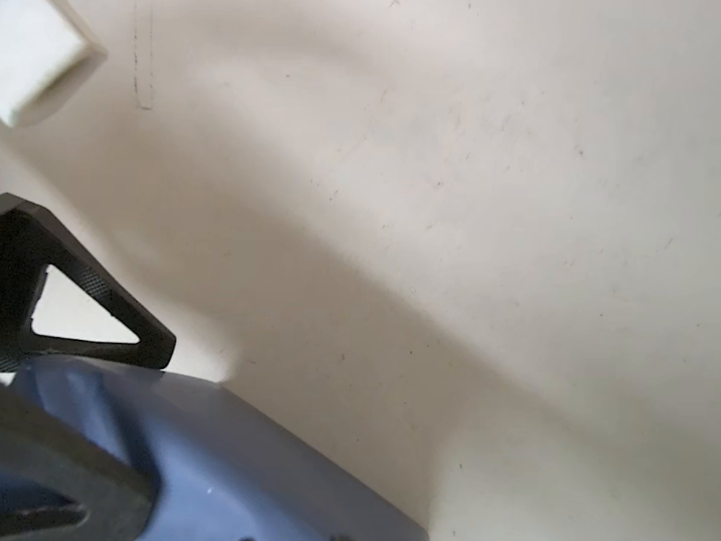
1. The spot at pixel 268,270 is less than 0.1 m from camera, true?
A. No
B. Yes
A
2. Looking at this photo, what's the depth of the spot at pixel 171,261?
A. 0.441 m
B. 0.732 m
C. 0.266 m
C
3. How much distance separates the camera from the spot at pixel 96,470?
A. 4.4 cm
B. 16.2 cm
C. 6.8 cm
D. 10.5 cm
D
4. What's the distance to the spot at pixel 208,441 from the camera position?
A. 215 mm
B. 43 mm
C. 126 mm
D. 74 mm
C
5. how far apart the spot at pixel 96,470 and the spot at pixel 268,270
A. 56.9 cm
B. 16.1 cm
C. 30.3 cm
B
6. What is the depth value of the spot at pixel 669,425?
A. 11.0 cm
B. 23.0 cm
B
